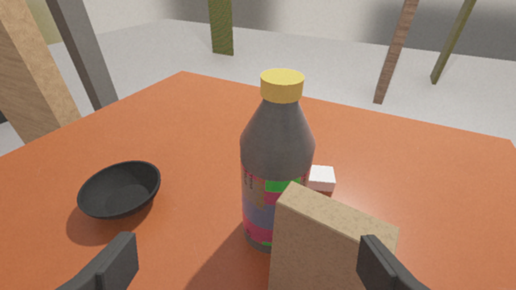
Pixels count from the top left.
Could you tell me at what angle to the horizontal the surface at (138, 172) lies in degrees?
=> 54
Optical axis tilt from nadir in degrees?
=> 53
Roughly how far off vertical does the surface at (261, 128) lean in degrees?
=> 27
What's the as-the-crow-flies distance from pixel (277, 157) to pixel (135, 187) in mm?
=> 225
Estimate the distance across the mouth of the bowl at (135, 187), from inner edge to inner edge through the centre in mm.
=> 82
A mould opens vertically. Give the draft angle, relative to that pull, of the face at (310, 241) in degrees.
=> 0
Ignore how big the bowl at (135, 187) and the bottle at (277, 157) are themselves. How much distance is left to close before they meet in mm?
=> 102
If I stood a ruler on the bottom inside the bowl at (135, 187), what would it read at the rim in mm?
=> 25
